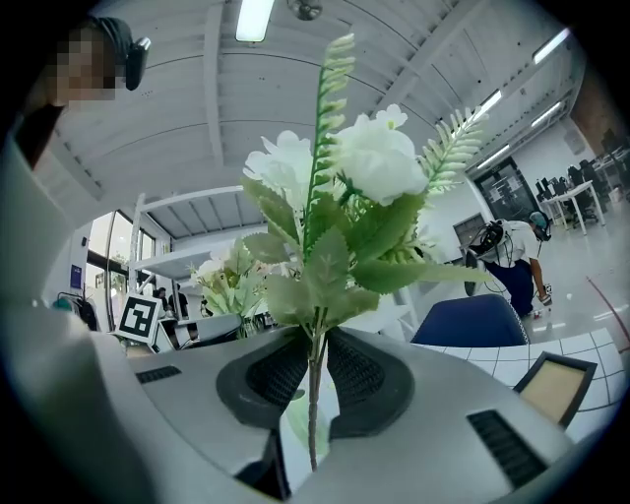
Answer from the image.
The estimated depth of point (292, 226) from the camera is 3.8 inches.
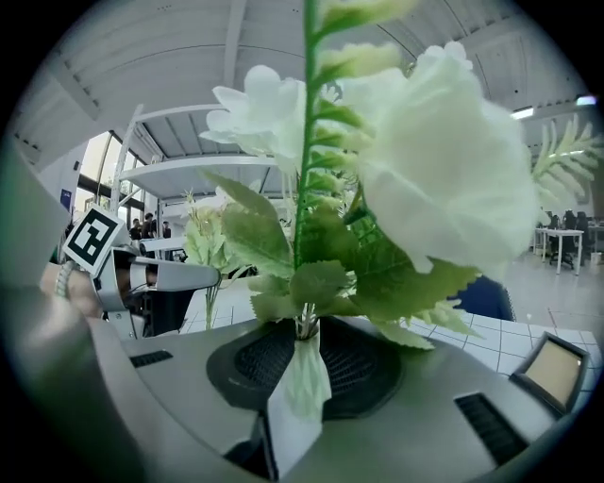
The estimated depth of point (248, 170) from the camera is 33.0 inches.
